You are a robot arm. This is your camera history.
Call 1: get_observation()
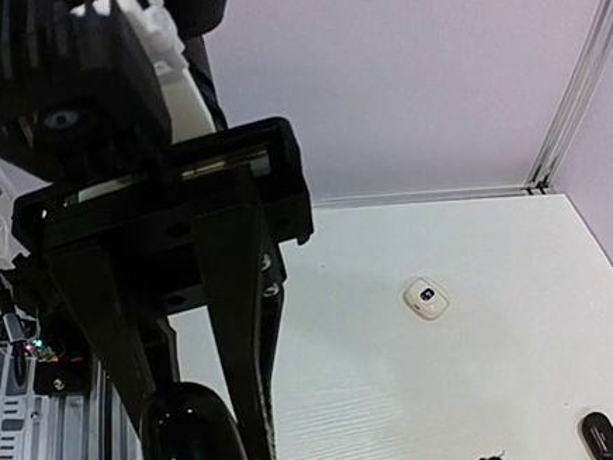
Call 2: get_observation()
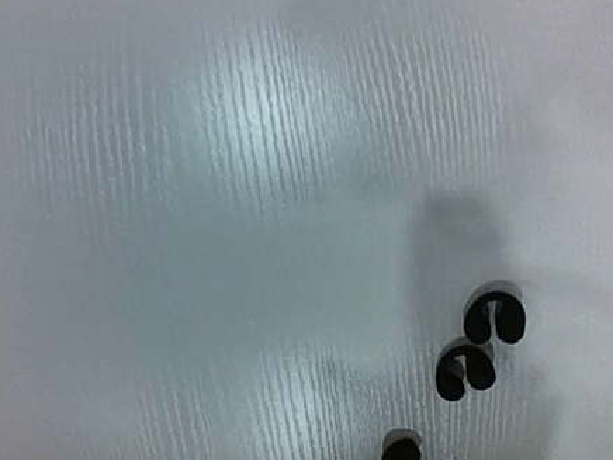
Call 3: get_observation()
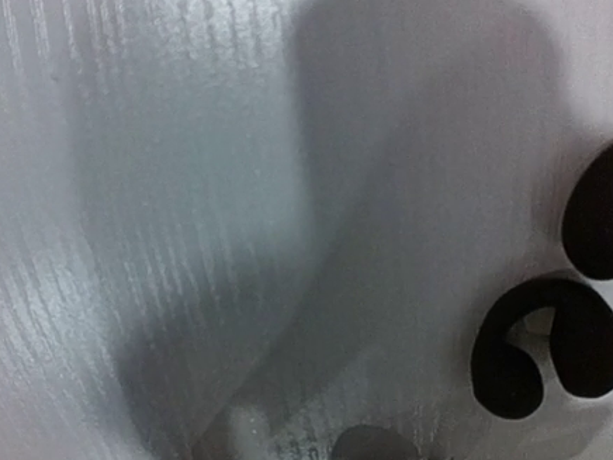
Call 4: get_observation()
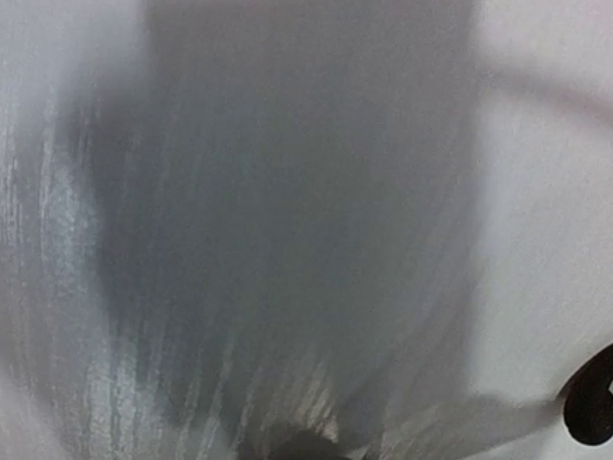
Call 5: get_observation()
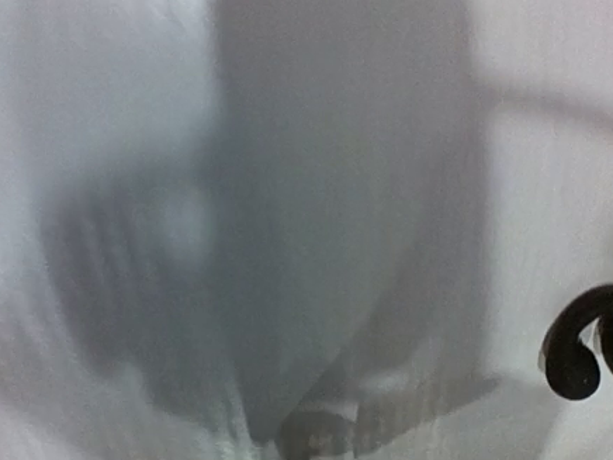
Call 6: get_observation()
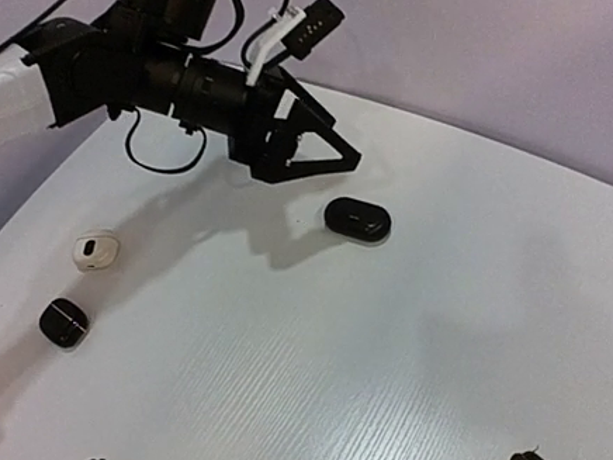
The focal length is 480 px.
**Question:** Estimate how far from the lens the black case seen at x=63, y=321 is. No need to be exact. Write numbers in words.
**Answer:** seventeen inches

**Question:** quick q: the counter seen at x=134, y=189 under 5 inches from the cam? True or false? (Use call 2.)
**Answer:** false

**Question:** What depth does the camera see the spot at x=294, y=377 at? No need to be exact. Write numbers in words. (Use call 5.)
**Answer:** three inches

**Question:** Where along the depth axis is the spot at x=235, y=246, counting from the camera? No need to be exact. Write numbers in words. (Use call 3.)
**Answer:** three inches

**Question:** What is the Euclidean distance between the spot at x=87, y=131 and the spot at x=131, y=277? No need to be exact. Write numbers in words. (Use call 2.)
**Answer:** three inches

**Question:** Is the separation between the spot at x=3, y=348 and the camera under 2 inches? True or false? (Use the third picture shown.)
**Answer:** false

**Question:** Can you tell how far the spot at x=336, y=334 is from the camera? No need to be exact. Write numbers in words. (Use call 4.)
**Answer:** three inches

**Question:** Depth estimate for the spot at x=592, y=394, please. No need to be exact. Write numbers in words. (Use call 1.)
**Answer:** twenty inches

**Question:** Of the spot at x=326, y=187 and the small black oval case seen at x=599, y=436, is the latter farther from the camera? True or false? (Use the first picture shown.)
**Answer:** false

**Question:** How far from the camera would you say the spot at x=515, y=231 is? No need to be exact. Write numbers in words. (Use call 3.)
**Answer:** three inches

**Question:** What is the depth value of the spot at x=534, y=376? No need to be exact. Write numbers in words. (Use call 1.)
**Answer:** twenty inches

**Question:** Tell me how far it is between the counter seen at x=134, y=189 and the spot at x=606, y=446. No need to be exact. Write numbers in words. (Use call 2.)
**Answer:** ten inches

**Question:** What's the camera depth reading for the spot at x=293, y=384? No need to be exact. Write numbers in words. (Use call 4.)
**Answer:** three inches

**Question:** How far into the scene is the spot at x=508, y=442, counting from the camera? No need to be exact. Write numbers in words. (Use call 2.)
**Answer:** eight inches

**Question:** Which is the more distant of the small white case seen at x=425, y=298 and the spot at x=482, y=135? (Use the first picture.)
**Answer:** the spot at x=482, y=135

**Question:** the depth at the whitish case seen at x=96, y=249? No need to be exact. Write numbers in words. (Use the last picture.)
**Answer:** nineteen inches

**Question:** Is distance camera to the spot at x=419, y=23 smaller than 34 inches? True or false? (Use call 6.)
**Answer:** true

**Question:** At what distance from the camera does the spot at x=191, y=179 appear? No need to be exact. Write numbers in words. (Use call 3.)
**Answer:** three inches

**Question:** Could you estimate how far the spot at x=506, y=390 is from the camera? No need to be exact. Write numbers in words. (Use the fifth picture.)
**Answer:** four inches

